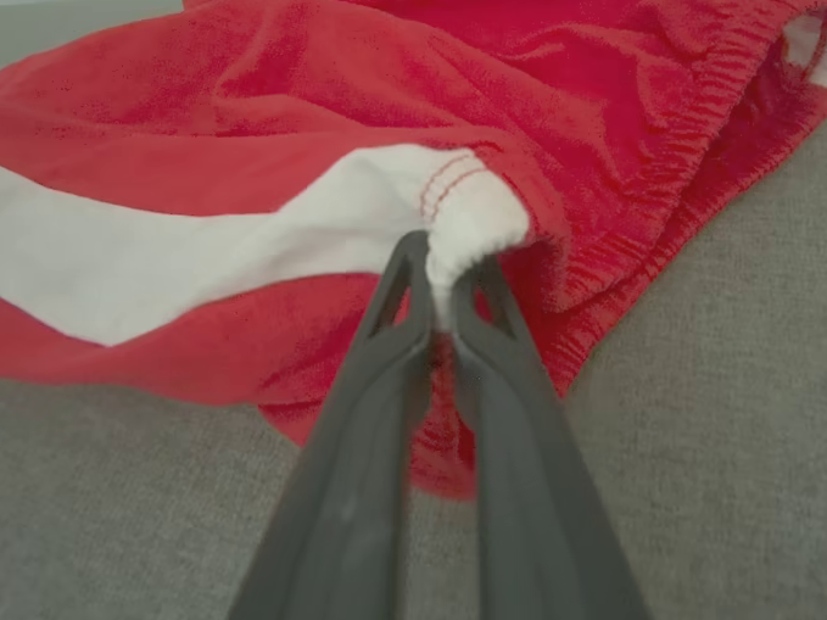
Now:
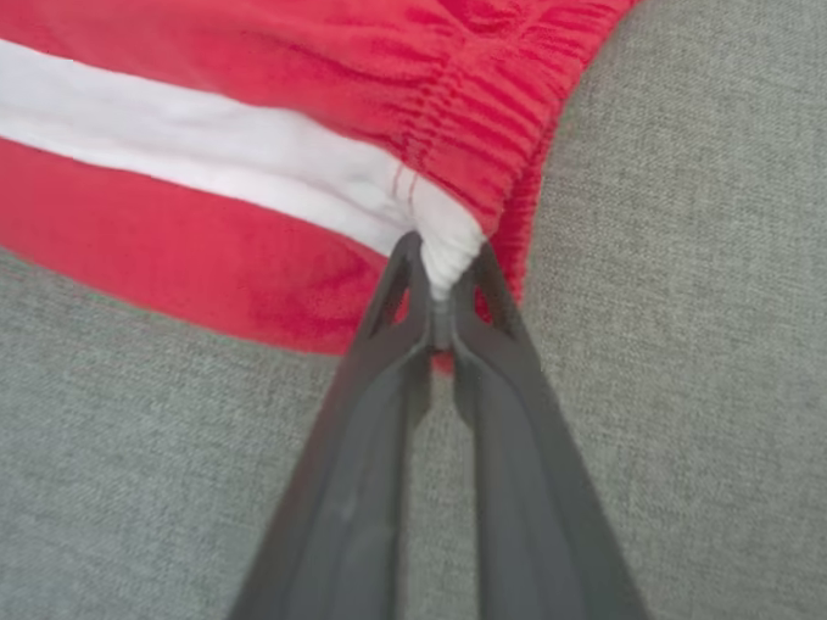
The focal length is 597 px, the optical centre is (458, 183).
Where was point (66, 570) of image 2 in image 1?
out of view
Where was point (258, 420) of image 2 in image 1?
out of view
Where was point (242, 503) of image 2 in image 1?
out of view
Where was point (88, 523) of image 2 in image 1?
out of view
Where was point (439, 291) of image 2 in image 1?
on the gripper
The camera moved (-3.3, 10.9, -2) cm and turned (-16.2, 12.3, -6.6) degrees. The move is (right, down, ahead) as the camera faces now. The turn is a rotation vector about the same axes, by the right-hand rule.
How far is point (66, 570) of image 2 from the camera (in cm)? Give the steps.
Match in image 1: out of view, so can't triangulate
Estimated depth ≈ 11.3 cm
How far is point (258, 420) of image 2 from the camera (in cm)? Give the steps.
Match in image 1: out of view, so can't triangulate
Estimated depth ≈ 12.0 cm
